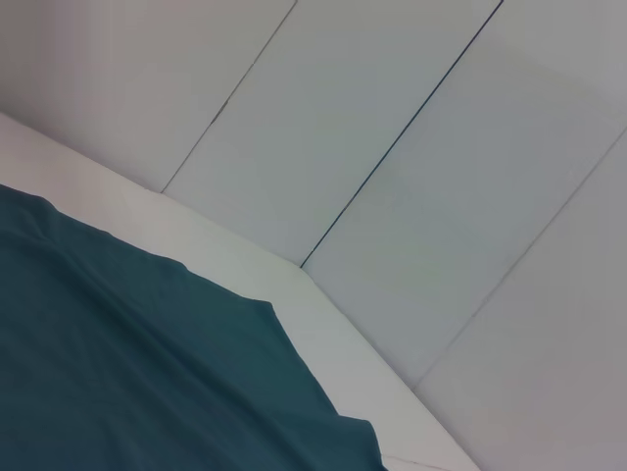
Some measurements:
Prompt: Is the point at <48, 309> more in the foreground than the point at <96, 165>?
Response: Yes

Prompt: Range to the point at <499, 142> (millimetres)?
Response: Roughly 1057 mm

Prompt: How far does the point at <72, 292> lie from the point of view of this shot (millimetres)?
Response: Roughly 520 mm

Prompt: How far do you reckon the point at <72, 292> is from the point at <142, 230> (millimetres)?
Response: Roughly 277 mm

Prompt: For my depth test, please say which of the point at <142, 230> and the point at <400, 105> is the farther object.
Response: The point at <400, 105>

